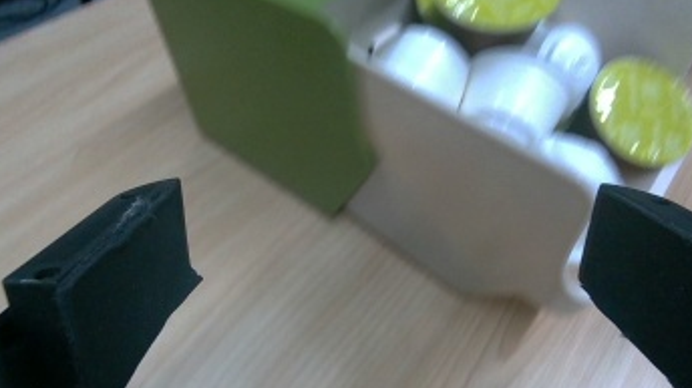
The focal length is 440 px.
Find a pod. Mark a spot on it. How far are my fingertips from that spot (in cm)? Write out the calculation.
Where the fingertips would meet: at (381, 216), depth ≈ 11.4 cm
Pod: at (644, 109), depth ≈ 20.1 cm
Forward = object depth - fingertip depth = 20.1 - 11.4 = 8.7 cm
Right of the fingertips ≈ 13.0 cm
Down from the fingertips ≈ -4.4 cm
Distance = √(forward² + right² + down²) = √(8.7² + 13.0² + (-4.4)²) = 16.2 cm
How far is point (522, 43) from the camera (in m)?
0.191
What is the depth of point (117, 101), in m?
0.331
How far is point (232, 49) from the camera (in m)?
0.205
